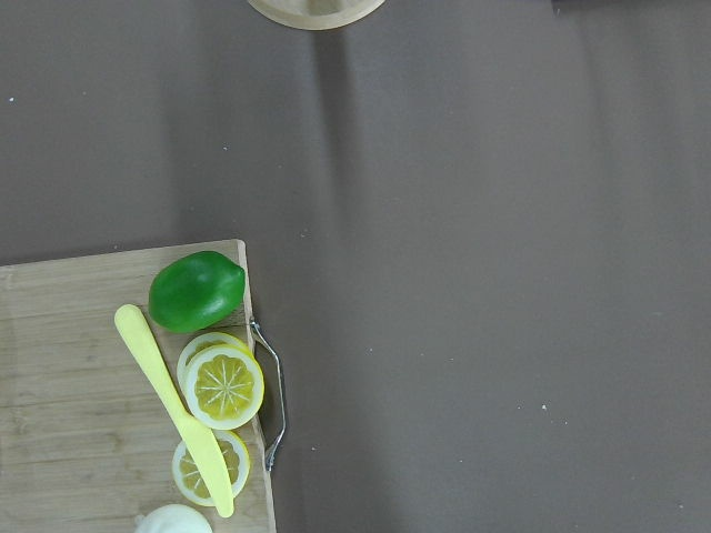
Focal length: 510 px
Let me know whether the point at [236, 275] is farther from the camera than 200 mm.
Yes.

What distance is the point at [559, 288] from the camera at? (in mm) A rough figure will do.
382

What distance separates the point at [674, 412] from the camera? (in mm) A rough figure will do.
375

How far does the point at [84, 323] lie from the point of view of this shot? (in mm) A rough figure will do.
390

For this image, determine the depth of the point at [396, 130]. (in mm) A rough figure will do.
392

